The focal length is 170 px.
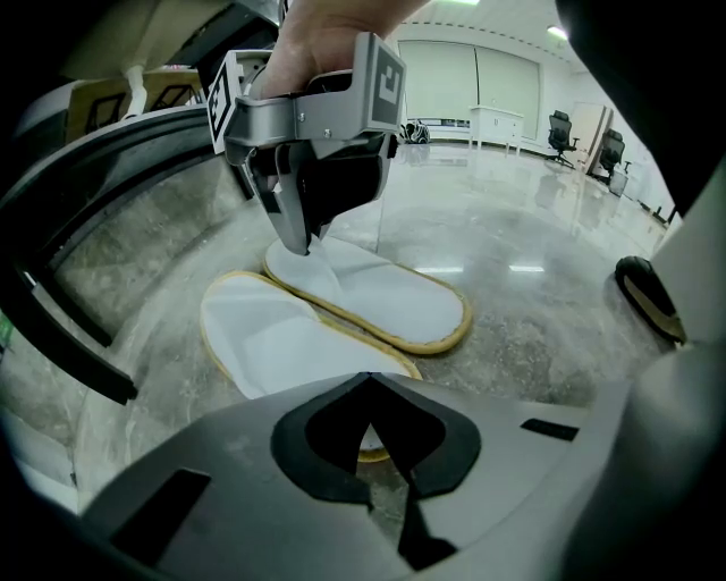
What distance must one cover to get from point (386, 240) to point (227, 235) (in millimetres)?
489

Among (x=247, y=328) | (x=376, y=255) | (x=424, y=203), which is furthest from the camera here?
(x=424, y=203)

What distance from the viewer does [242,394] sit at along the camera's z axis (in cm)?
12.4

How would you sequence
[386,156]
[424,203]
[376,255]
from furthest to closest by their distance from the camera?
[424,203] → [376,255] → [386,156]

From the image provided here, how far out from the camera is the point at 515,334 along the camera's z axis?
4.59 inches

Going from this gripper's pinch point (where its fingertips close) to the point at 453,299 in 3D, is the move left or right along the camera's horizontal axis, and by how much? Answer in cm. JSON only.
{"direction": "right", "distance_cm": 7.1}

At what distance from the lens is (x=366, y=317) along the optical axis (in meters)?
0.146

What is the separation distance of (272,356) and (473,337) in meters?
0.172

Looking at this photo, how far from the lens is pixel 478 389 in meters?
0.097

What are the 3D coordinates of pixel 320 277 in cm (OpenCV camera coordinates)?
(-5.1, -1.4, 18.5)

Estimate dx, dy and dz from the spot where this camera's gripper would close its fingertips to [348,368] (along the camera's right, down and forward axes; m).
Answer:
(-0.022, 0.007, 0.015)

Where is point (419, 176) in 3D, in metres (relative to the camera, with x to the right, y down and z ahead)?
(0.175, -0.380, 0.500)

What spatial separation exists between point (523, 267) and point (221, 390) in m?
0.351

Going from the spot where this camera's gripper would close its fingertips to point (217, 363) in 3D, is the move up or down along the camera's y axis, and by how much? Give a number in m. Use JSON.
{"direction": "down", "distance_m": 0.022}

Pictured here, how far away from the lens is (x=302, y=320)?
149mm

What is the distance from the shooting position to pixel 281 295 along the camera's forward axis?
0.165 metres

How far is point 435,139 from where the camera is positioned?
307.1cm

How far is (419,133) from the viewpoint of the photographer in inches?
102.83

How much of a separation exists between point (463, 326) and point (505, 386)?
5.6 cm

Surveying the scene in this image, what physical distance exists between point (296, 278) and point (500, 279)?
0.757 feet

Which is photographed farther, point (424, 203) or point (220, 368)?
point (424, 203)

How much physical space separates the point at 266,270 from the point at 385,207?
0.839 feet

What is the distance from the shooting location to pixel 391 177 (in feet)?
1.731

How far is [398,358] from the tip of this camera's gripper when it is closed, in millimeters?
24

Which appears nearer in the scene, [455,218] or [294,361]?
[294,361]

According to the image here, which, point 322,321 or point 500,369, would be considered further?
point 322,321

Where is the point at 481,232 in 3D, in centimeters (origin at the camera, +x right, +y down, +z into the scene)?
(17.5, -8.8, 22.6)
